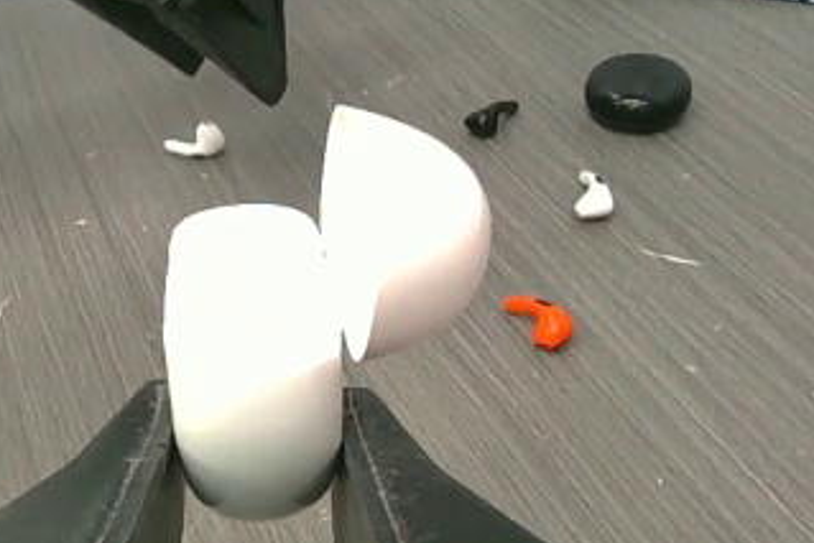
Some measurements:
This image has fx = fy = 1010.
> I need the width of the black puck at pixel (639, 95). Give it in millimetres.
roughly 47 millimetres
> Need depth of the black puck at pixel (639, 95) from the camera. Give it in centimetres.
roughly 47 centimetres
